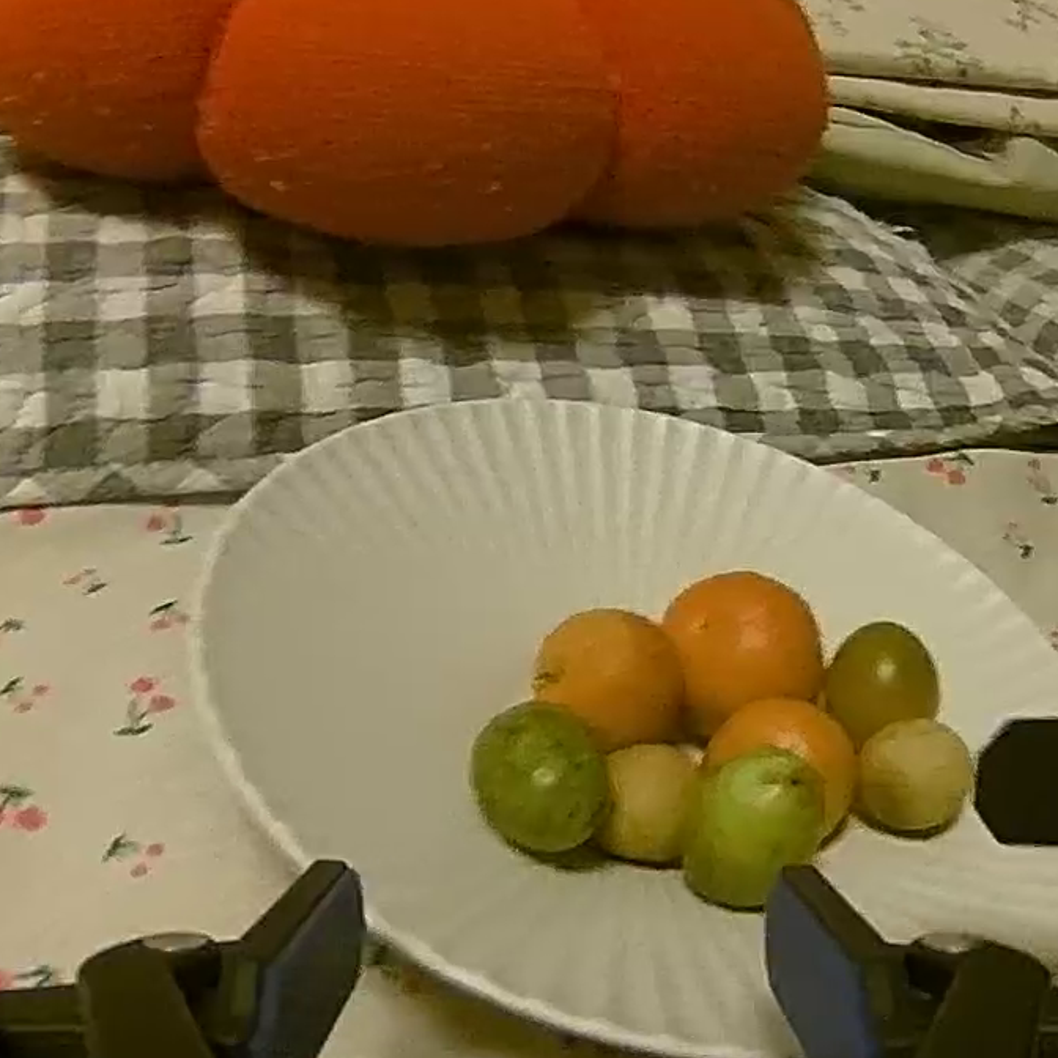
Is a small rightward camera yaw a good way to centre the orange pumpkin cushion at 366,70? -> no
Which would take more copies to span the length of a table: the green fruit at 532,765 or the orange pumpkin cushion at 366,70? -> the green fruit
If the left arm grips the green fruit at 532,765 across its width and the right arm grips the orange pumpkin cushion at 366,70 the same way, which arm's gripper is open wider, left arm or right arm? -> right arm
